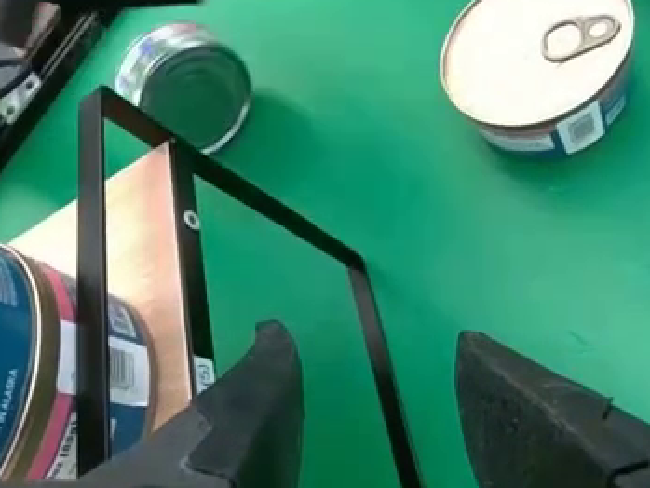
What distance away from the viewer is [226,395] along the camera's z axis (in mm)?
78

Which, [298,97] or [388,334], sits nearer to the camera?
[388,334]

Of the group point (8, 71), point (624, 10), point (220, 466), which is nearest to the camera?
point (220, 466)

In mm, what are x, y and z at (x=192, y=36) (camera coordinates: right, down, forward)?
(-86, -135, 395)

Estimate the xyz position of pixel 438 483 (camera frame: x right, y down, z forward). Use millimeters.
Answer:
(52, 110, 277)

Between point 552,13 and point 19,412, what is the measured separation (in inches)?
10.80

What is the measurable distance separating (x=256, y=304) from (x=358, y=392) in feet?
0.296

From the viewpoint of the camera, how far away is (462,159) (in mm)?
334

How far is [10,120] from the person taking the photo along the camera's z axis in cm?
57.9

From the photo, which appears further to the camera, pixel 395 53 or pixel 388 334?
pixel 395 53

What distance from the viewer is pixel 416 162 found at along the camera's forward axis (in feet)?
1.142

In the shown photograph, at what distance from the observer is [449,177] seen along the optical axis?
0.333 meters

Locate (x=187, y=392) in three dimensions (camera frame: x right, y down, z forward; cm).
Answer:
(-4.0, 4.3, 17.6)

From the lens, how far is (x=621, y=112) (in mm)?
296

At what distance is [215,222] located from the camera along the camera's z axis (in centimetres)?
41.2

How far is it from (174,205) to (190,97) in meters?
0.219

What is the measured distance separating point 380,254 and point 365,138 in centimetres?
7.8

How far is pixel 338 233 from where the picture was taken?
35.8cm

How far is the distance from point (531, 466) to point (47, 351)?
11.9 centimetres

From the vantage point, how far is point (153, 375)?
181 mm

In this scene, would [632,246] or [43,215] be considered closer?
[632,246]

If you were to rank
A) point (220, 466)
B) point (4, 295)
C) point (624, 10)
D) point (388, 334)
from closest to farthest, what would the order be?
point (220, 466) < point (4, 295) < point (624, 10) < point (388, 334)

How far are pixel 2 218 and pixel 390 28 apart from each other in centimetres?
39.3
